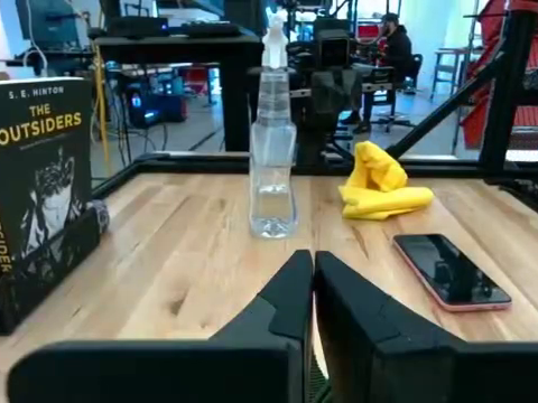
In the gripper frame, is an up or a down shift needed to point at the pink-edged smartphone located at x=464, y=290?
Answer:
Down.
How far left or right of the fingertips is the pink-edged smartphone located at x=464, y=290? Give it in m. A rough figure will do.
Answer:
0.18m right.
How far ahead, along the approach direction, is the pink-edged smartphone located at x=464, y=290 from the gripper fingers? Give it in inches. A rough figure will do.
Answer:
9in.
